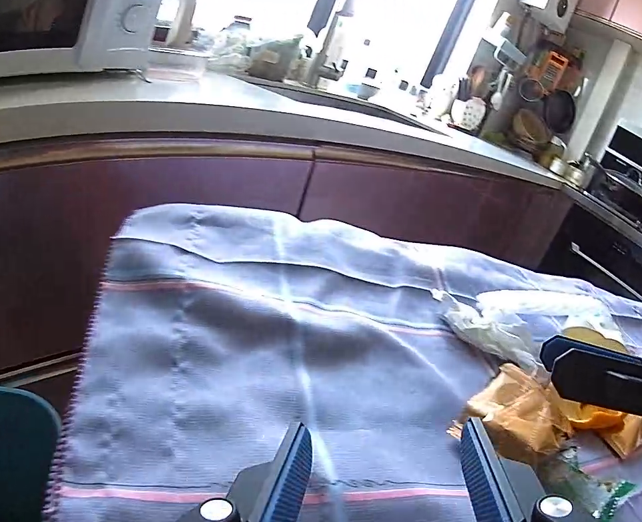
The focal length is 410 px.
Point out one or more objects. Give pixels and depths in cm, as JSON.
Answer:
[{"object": "small green scrap", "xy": [614, 494], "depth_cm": 18.3}, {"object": "brown paper wrapper", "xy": [515, 415], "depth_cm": 22.7}, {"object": "table", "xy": [222, 361], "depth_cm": 23.3}]

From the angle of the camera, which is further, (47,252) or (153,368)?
(47,252)

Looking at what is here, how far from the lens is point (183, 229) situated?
13.65 inches

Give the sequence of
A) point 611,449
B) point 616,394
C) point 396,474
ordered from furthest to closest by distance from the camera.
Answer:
1. point 611,449
2. point 396,474
3. point 616,394

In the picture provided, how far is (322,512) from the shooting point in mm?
160

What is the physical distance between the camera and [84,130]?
416mm

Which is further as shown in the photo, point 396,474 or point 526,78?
point 526,78

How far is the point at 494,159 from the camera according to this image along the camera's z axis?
1.088m

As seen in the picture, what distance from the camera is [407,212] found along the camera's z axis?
0.946 meters

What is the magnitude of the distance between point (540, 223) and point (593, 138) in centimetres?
78.7

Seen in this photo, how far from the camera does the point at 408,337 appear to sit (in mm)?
312

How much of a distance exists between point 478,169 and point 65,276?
997 mm

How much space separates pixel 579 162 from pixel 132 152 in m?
2.109

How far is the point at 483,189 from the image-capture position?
1.135m

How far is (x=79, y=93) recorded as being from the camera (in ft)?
1.413

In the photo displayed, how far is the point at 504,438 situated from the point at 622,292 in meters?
1.653

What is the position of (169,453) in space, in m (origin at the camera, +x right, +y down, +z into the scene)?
(-0.075, 0.086, 0.168)

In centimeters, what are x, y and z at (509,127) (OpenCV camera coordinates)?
(100.3, -77.5, 202.9)
